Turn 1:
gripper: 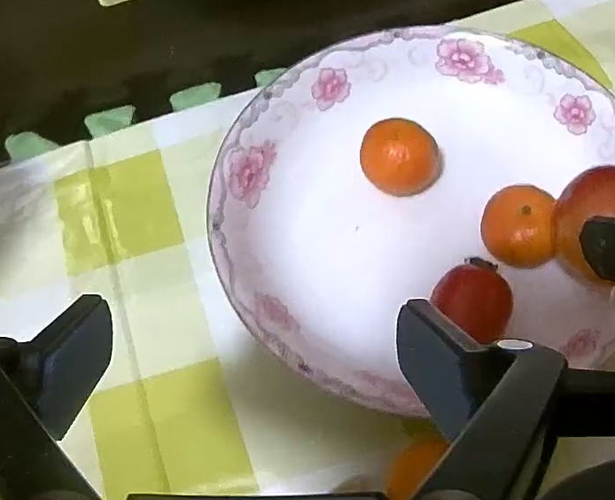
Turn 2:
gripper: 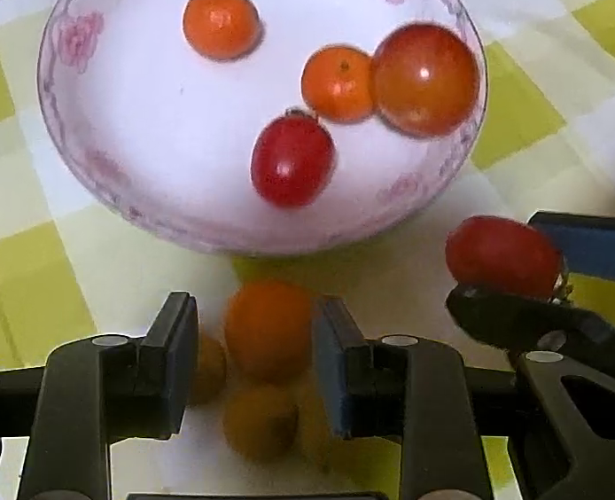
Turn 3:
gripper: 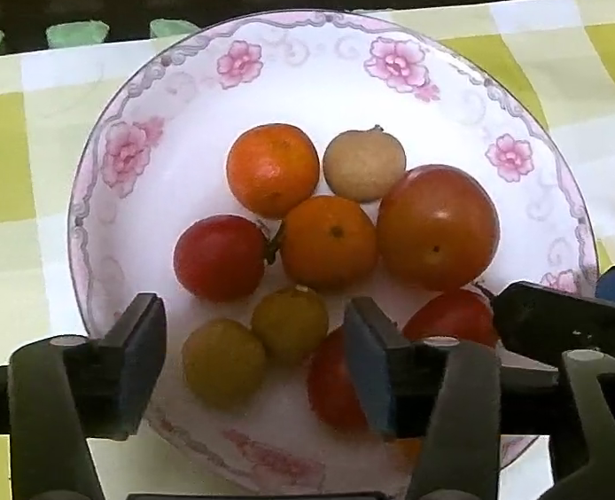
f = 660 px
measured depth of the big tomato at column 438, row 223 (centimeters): 20.6
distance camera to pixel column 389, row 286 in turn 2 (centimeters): 24.8
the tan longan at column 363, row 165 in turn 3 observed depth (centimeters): 22.4
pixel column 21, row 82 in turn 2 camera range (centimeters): 26.9
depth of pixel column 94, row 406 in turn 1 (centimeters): 24.3
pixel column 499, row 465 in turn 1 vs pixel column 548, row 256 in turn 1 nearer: pixel column 499, row 465 in turn 1
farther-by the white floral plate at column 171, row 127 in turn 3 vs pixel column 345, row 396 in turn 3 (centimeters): 3.7
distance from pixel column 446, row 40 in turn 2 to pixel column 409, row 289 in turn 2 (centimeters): 9.3
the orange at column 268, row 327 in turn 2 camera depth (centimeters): 21.2
